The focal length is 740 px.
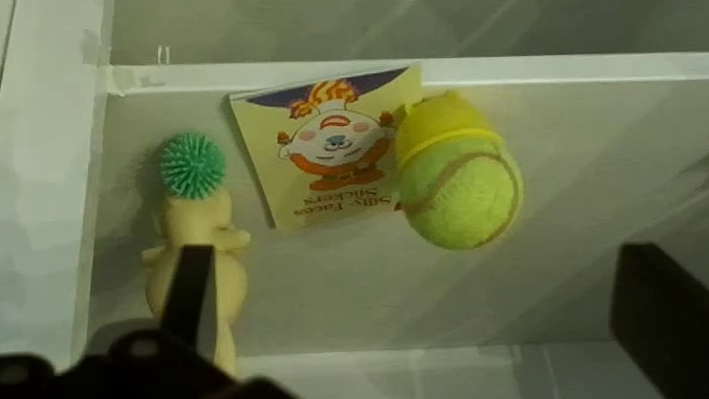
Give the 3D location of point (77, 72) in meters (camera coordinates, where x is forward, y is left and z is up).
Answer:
(0.347, 0.134, 0.061)

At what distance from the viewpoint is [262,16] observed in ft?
2.390

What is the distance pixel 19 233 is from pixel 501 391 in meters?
0.576

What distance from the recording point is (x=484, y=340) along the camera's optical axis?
76.5 centimetres

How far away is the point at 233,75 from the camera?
1.286ft

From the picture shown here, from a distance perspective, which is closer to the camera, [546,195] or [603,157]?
[603,157]

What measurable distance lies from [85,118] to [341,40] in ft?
1.539

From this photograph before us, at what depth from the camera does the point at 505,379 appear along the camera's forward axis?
0.774 meters

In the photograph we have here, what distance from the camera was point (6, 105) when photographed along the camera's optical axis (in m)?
0.331

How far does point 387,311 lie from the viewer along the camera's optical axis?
675mm

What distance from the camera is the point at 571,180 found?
51.3 centimetres

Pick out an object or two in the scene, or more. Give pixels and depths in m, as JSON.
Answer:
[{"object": "tennis ball", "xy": [465, 199], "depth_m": 0.376}]

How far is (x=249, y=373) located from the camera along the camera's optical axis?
728 millimetres

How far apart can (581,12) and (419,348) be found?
381mm

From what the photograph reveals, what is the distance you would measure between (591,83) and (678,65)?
52 millimetres

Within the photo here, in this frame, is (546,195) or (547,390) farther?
(547,390)

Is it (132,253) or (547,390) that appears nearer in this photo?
(132,253)

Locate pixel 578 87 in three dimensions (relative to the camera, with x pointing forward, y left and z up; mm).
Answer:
(427, -124, 63)
